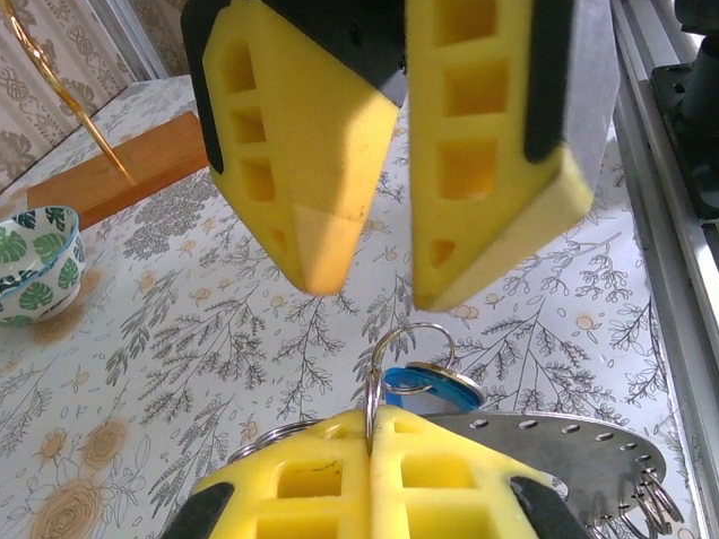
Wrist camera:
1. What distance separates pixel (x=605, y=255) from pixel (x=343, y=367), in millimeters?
Approximately 182 millimeters.
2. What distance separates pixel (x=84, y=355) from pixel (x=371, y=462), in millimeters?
Approximately 334 millimeters.
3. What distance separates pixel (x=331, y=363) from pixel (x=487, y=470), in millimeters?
Approximately 213 millimeters.
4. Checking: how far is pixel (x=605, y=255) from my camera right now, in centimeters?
28 centimeters or so.
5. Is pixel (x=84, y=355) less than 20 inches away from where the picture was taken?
Yep
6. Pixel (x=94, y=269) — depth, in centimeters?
Estimated at 40 centimeters.
